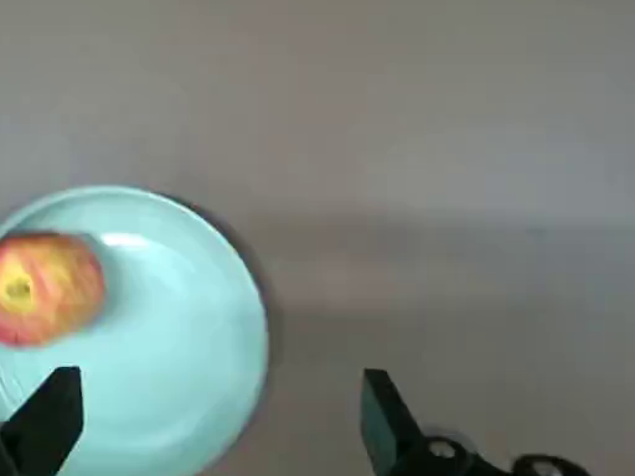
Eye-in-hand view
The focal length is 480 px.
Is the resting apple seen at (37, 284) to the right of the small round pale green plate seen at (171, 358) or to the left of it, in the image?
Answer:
Left.
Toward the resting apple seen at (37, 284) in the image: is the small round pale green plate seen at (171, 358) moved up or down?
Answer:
Up.
